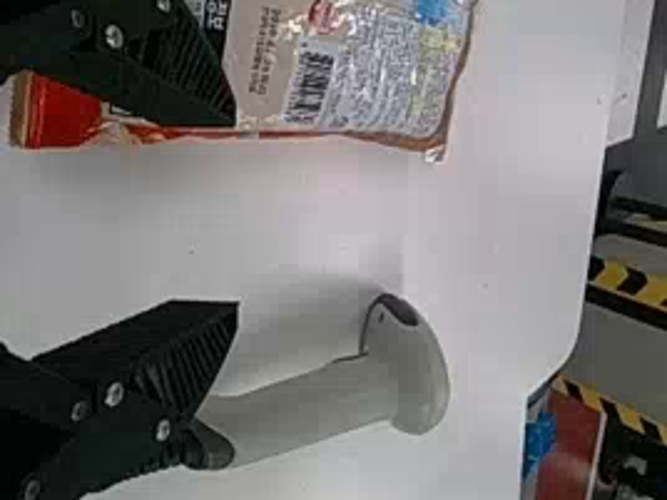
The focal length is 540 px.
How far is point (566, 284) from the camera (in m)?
0.607
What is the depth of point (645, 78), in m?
2.622
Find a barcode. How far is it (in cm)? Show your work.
Location: (309, 83)
Edge pixels: (302, 122), (317, 52)
Apparent span = sqrt((317 - 302)^2 + (122 - 52)^2) = 72 px
Physical span ≈ 3.0 cm
Depth = focal length * physical span / apparent span = 540 * 3.0 / 72 = 22.5 cm
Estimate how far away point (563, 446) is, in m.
3.172
